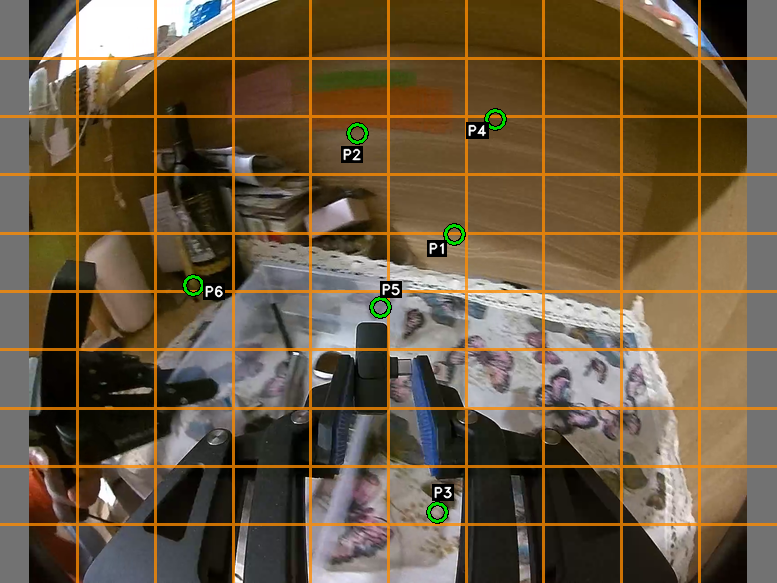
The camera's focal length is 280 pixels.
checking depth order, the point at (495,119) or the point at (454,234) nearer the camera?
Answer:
the point at (495,119)
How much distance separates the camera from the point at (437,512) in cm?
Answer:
15.8 centimeters
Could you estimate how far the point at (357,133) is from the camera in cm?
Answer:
34.3 centimeters
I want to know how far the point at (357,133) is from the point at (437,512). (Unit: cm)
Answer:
44.1 centimeters
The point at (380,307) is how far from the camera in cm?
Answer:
27.6 centimeters
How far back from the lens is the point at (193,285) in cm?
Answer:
38.8 centimeters
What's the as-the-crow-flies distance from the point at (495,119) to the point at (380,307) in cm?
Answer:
27.5 centimeters
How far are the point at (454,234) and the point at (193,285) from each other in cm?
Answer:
42.8 centimeters
